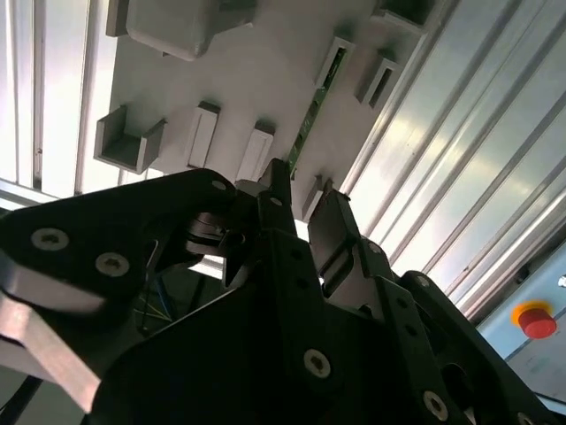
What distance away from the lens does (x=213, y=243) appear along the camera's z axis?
11.2 cm

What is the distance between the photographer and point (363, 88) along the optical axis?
25.9cm

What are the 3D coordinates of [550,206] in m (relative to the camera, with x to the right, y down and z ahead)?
(0.248, -0.003, 0.319)

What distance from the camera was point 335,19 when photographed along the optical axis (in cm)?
24.5

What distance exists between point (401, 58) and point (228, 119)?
0.457 ft

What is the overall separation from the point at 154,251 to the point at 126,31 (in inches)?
8.20

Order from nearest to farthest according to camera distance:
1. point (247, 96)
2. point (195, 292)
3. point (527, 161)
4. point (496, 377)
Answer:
1. point (496, 377)
2. point (247, 96)
3. point (527, 161)
4. point (195, 292)

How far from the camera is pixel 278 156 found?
300mm

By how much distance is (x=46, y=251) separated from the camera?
2.59 inches

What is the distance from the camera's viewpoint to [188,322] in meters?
0.070

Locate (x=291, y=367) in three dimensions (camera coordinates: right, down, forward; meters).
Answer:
(0.002, 0.028, 0.061)

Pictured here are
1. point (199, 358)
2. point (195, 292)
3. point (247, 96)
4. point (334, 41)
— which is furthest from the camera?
point (195, 292)

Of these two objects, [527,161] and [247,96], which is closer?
[247,96]

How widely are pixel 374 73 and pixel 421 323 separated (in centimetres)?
20.3

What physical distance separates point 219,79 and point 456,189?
227mm

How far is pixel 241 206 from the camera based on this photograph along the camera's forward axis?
4.71 inches

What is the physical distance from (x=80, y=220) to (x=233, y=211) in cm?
5.0

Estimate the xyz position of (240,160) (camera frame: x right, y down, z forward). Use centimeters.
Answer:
(-3.6, -4.2, 30.3)

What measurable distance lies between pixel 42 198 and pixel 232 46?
0.248m

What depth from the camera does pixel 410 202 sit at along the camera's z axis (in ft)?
1.071

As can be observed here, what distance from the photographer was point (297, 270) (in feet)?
0.285

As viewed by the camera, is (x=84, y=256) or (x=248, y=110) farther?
(x=248, y=110)

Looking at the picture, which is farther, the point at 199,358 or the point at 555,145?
the point at 555,145
